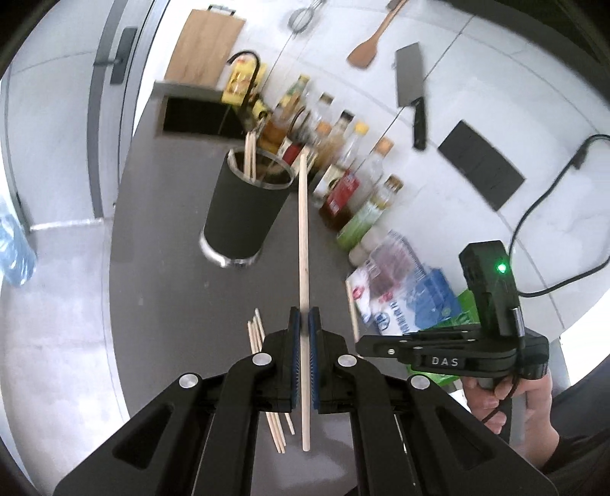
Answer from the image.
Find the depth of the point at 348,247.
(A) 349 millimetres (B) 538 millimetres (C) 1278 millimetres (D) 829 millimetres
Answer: (B) 538 millimetres
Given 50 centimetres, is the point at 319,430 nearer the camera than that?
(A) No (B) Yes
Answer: (B) Yes
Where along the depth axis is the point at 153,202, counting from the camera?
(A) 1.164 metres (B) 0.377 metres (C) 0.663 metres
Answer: (B) 0.377 metres
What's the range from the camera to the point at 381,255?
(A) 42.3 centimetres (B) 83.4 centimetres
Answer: (A) 42.3 centimetres
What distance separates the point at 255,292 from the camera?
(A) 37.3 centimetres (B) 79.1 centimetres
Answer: (A) 37.3 centimetres
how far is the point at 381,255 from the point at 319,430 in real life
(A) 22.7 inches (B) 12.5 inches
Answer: (B) 12.5 inches
